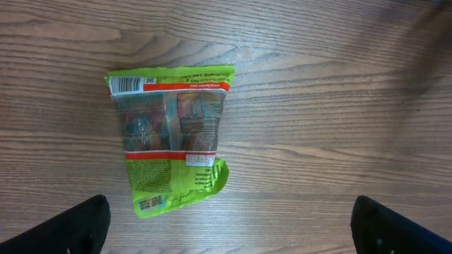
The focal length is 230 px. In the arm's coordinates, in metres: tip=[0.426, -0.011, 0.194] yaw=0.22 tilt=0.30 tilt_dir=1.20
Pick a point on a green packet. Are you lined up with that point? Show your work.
Green packet: at (168, 99)
Going straight down, the gripper lands at: (201, 130)
Error right in the picture ≈ -0.034 m
Error up in the picture ≈ 0.031 m
Picture right, in the arm's axes = (cos(yaw), sin(yaw)) = (cos(0.22), sin(0.22)) = (0.976, 0.218)
Picture up, in the arm's axes = (-sin(yaw), cos(yaw)) = (-0.218, 0.976)
Move = error right · picture right + error up · picture up = -0.034 · (0.976, 0.218) + 0.031 · (-0.218, 0.976) = (-0.040, 0.023) m
Target = tip + move = (0.426, -0.011) + (-0.040, 0.023) = (0.386, 0.012) m
Length of the move = √((-0.040)² + 0.023²) = 0.046 m
Lined up (within 0.02 m)? 0.046 ≥ 0.02, so no
